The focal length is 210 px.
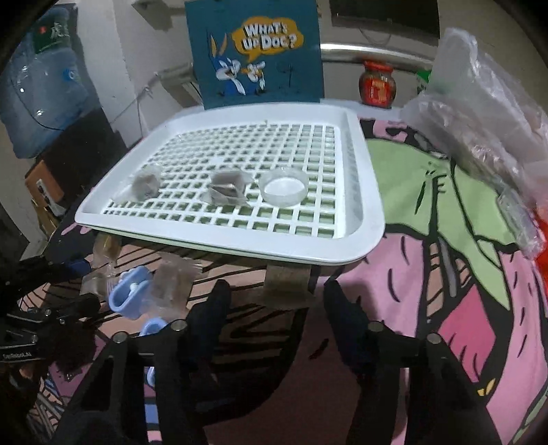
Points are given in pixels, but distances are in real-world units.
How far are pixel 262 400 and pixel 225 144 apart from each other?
0.889 feet

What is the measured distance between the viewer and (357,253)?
0.10 m

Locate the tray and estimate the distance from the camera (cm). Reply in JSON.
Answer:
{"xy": [309, 254], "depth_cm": 10.6}

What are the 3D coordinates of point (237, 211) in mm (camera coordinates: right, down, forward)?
(-29, -9, 167)

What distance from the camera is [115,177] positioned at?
0.23 metres

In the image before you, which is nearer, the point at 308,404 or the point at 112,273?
the point at 308,404

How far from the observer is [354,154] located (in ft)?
0.56

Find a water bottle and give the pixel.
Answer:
[43, 78]

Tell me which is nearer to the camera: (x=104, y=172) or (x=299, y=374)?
(x=299, y=374)

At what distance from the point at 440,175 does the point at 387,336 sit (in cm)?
21.9

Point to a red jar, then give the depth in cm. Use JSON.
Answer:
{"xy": [376, 85], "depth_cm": 32.9}

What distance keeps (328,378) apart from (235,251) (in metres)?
0.09

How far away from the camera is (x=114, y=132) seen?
1.457 feet

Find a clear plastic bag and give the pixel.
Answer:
(481,113)

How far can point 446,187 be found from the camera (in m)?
0.17

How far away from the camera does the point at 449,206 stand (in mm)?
158

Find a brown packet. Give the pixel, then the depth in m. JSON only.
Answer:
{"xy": [288, 283], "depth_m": 0.133}

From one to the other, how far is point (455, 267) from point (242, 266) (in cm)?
16.5

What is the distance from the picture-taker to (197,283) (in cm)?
14.0

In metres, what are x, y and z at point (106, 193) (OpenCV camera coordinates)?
(-0.221, -0.041, 0.215)

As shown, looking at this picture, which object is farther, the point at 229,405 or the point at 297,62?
the point at 297,62

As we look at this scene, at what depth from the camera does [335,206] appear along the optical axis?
161 mm
